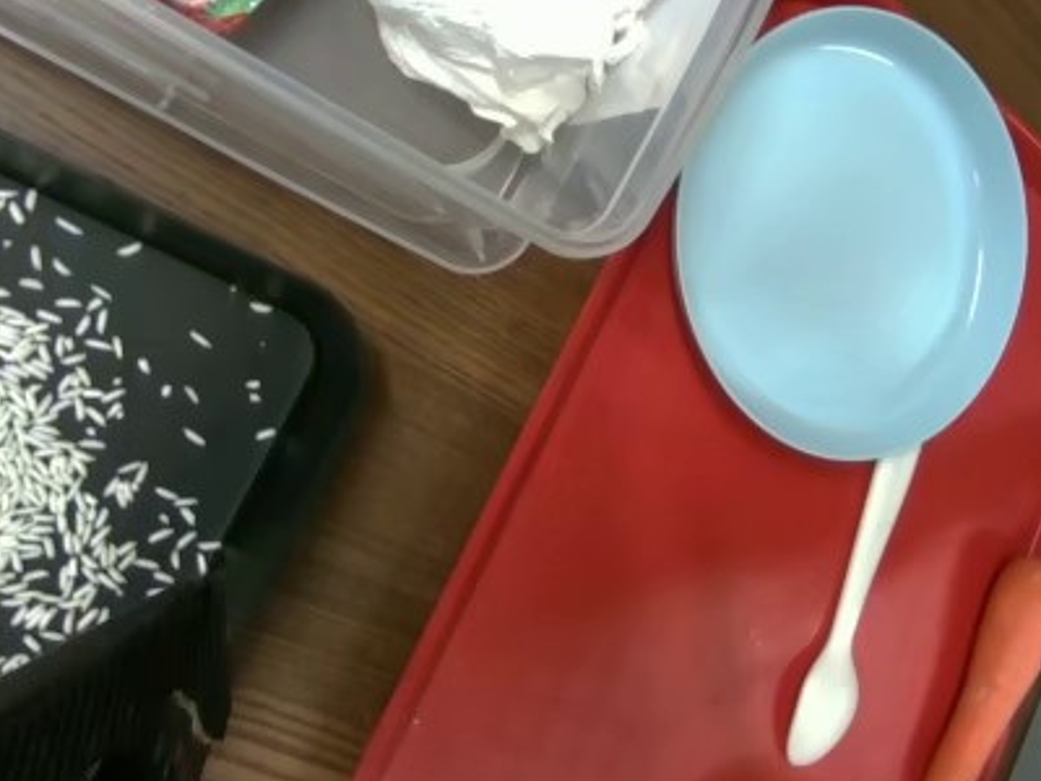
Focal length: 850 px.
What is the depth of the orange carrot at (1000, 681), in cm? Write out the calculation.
Actual size ≈ 2.9 cm
Edge pixels: (968, 670), (1029, 691)
Size in pixels = √((1029 − 968)² + (691 − 670)²) = 65 px
Depth = focal length × actual size / size in pixels = 850 × 2.9 / 65 = 37.9 cm
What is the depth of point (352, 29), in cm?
26.7
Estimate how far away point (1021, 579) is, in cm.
40.2
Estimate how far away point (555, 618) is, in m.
0.315
